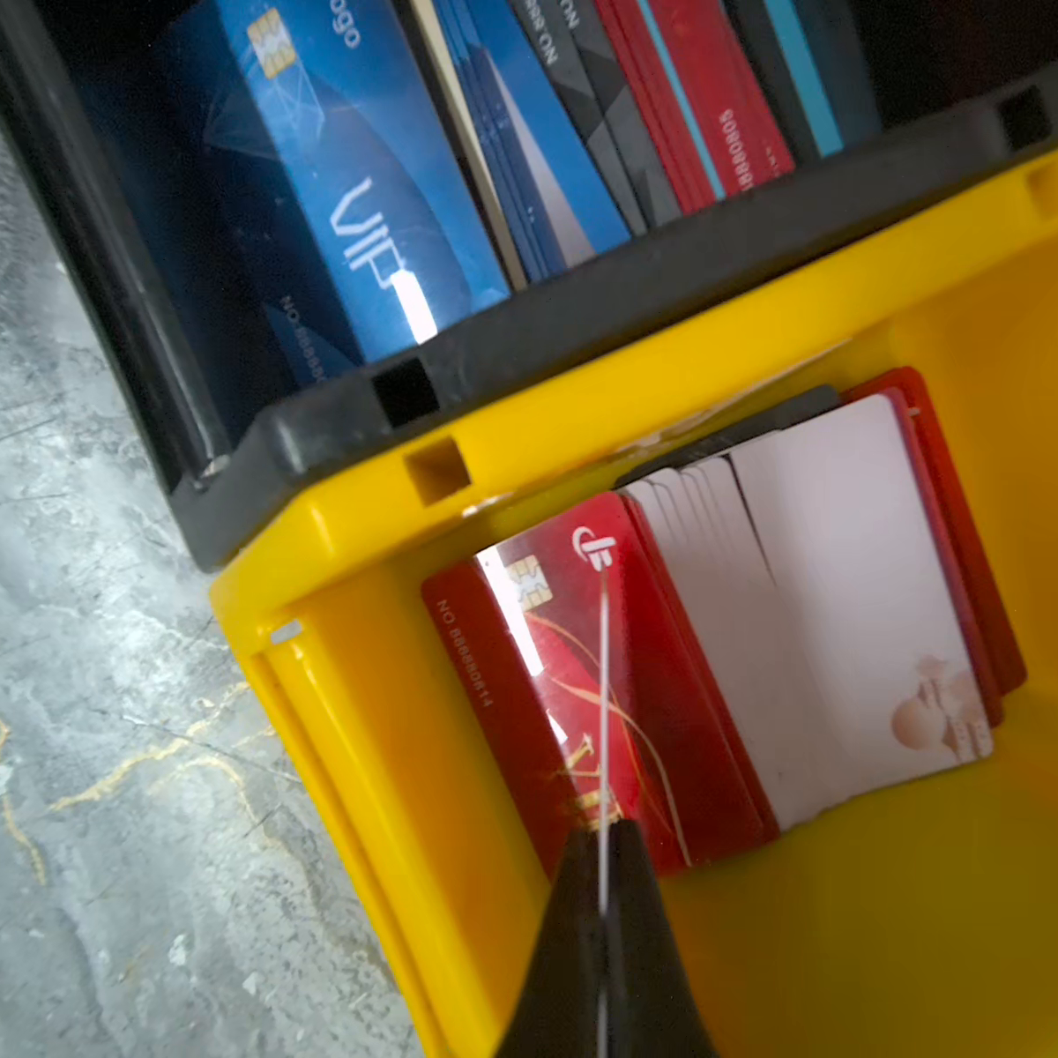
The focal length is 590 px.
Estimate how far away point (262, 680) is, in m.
0.112
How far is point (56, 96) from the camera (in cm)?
9.9
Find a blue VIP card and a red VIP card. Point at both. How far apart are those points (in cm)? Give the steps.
Blue VIP card: at (301, 100), depth ≈ 12.7 cm
Red VIP card: at (513, 604), depth ≈ 13.9 cm
Offset across the image ≈ 11.2 cm
Depth offset = 13.9 − 12.7 = 1.2 cm
Distance = √(offset across the image² + depth offset²) = √(11.2² + 1.2²) = 11.3 cm
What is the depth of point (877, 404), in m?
0.132
